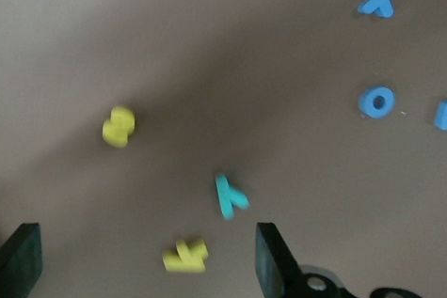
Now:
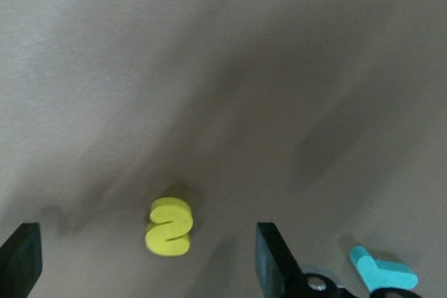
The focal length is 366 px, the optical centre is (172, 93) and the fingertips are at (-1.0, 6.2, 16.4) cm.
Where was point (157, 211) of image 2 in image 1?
[115, 114]
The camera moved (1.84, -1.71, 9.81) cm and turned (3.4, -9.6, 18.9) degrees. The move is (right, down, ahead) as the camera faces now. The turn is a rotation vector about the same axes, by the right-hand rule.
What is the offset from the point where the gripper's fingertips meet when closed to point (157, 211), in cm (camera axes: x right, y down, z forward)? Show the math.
Same point in image 1: (115, 114)
Lens distortion: small
Without the rotation = (115, 114) rotated by (-3.4, 9.6, -18.9) degrees = (189, 143)
Parallax in y = 143 - 211 = -68 px
Pixels from centre = 143 - 93 = 50 px
Depth = (focal length × move down - pixels from centre × move ahead) / parallax = (366 × (-1.71) - 50 × 9.81) / (-68) = (-625.86 - 490.5) / (-68) = -1116.36 / (-68) = 16.4 cm
Right of the camera = (x - centre x) × depth / focal length = (157 - 172) × 16.4 / 366 = -0.7 cm
Down from the camera = (y - centre y) × depth / focal length = (211 - 93) × 16.4 / 366 = 5.3 cm
From the fingertips = (right, down, depth) - fingertips = (-0.7, 5.3, 16.4) - (-1.0, 6.2, 16.4) = (0.3, -0.9, 0.0) cm
Would the fingertips close on that exact spot? yes
